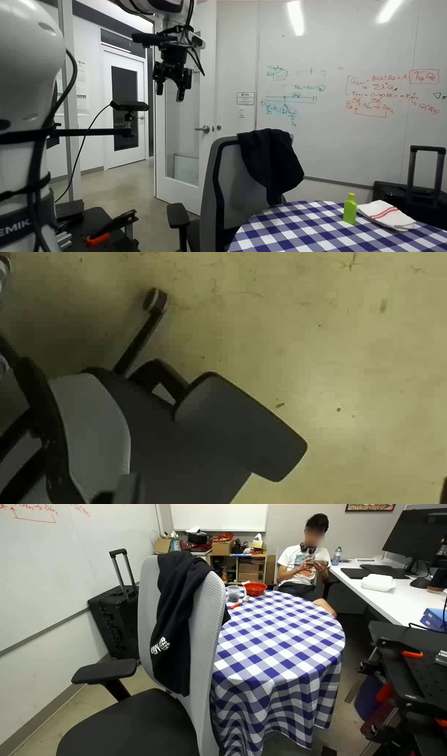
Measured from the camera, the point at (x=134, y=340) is 1.25 m away.
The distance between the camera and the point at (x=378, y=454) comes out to 1.63 m.
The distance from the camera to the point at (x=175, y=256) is 1.25 m.
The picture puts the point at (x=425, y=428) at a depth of 1.65 m.
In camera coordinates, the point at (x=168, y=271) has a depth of 1.26 m.
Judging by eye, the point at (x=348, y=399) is 1.53 m from the camera.
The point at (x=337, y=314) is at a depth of 1.42 m.
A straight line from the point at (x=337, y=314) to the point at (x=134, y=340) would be 0.53 m long.
